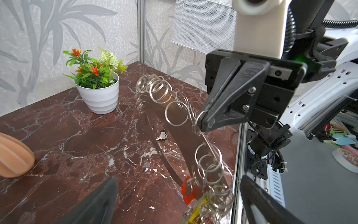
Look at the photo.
Question: Tell me the sideways distance I'd have to cover to line up with the small silver key at column 162, row 136. Use millimeters. Answer in a sentence.
Answer: The left-right offset of the small silver key at column 162, row 136 with respect to the end effector is 51 mm left.

Question: Quick check: fingertips to the small silver key at column 162, row 136, along the approach axis, how far in millimeters? Answer in a sentence.
Answer: Counting only the direction the gripper points, the small silver key at column 162, row 136 is ahead of the jaw tips by 301 mm.

